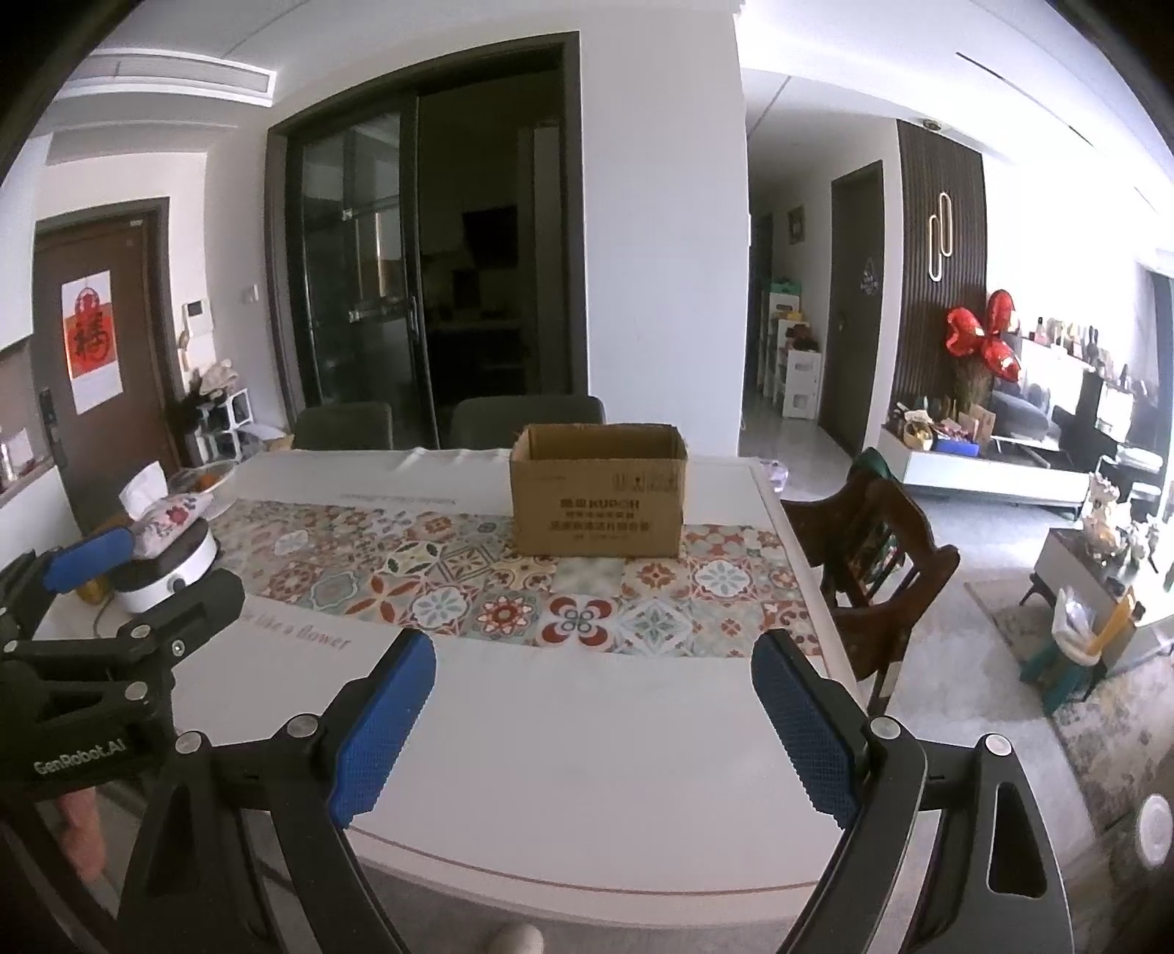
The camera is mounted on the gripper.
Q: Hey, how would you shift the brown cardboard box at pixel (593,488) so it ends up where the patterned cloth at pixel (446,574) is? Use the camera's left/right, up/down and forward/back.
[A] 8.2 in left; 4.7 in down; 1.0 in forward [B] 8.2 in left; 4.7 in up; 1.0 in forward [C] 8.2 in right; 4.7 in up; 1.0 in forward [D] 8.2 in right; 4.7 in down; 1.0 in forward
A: [A] 8.2 in left; 4.7 in down; 1.0 in forward
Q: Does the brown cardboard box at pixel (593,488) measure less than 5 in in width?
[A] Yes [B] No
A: [B] No
